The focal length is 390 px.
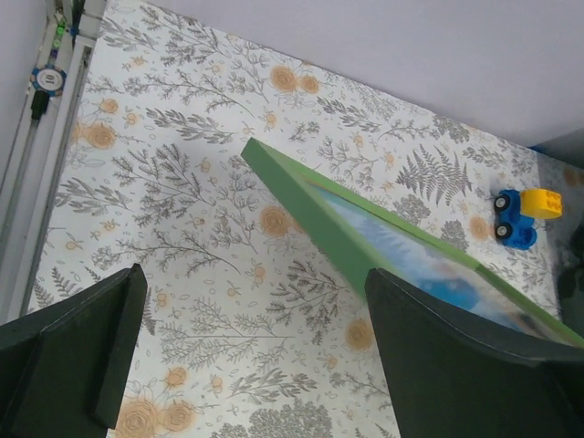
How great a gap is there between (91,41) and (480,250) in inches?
24.63

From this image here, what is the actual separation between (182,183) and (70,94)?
162 mm

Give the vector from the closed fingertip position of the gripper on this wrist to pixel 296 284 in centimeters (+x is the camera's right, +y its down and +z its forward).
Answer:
(1.8, 6.0, 33.5)

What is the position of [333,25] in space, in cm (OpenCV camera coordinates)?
(5.1, -24.4, 49.9)

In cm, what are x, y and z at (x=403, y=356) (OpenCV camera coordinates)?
(3.1, 3.9, 11.2)

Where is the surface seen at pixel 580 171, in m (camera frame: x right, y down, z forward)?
(0.569, -0.095, 0.818)

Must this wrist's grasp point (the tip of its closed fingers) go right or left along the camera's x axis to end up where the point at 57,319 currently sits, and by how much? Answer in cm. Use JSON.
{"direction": "left", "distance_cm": 4.0}

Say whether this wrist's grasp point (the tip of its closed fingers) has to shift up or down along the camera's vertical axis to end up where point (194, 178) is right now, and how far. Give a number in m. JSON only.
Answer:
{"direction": "up", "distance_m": 0.068}

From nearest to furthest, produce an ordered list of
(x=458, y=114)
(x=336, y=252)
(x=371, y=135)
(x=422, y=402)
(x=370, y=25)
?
(x=422, y=402) → (x=336, y=252) → (x=370, y=25) → (x=371, y=135) → (x=458, y=114)

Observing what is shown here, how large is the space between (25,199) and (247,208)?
9.69 inches

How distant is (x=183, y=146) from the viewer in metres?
0.456

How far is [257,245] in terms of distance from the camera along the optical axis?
472 mm

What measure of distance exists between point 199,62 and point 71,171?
210mm

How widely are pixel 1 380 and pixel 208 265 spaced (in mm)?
380

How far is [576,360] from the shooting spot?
54 millimetres

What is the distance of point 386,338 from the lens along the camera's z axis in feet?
0.419

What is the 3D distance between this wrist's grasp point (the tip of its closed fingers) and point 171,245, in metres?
0.301

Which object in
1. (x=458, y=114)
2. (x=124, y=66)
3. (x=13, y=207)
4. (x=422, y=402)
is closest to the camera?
(x=422, y=402)

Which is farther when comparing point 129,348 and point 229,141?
point 229,141

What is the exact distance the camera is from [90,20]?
449 mm

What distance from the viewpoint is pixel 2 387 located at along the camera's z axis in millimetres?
63

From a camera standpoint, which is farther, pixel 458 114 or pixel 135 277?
pixel 458 114

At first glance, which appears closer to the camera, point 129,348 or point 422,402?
point 422,402

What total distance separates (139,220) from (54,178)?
9.8 cm

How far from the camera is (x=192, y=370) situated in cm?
40.7

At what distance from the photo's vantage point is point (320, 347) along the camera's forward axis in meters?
0.480

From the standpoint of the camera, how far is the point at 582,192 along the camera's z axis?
0.806m
